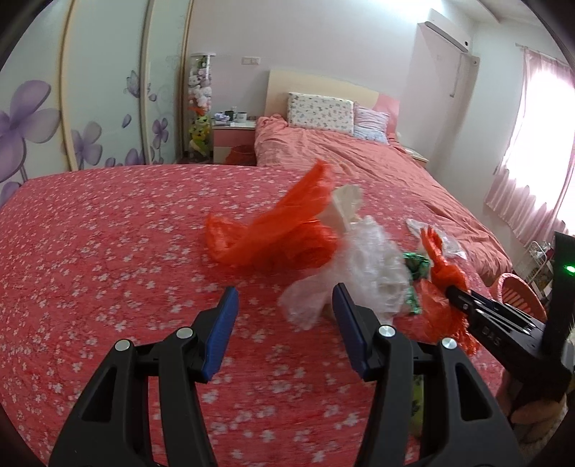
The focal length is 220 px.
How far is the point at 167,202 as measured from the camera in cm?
31.1

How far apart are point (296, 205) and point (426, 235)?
14.5cm

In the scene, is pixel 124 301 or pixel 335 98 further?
pixel 335 98

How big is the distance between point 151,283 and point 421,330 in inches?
11.77

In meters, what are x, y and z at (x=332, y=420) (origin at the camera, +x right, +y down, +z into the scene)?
(0.036, 0.146, 0.126)

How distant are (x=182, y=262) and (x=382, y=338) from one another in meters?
0.220

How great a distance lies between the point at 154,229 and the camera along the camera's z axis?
0.260 metres

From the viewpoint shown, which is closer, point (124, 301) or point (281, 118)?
point (124, 301)

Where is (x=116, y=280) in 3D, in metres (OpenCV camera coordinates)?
(-0.187, 0.051, 0.188)

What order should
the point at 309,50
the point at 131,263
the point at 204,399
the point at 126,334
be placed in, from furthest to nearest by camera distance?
the point at 309,50 > the point at 131,263 > the point at 126,334 > the point at 204,399

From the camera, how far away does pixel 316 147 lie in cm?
152.1

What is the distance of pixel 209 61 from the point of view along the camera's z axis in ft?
5.051

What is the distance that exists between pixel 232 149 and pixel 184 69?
106.7cm

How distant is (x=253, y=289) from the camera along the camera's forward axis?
0.718ft

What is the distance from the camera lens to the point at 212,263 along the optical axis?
23.6 cm

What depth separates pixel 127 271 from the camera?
7.90 inches

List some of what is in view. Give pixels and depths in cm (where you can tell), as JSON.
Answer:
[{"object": "white bags", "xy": [363, 273], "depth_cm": 16.3}, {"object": "nightstand", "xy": [234, 140], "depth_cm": 188.8}, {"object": "red flowered bedspread", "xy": [90, 252]}]

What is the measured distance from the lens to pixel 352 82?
76.25 inches
